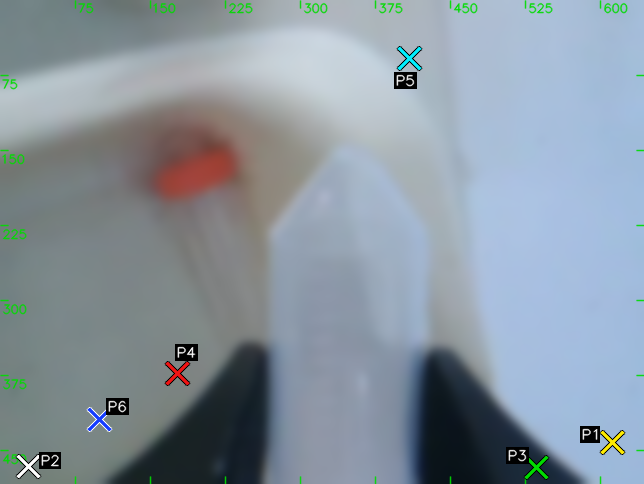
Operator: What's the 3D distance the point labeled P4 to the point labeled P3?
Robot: 0.257 m
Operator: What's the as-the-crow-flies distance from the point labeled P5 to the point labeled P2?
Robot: 0.292 m
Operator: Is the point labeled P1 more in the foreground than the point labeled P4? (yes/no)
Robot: no
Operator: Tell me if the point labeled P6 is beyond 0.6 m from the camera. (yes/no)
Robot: no
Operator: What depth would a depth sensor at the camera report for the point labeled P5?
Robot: 0.389 m
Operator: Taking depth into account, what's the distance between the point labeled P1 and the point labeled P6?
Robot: 0.284 m
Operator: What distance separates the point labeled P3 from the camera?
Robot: 0.078 m
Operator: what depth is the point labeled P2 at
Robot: 0.279 m
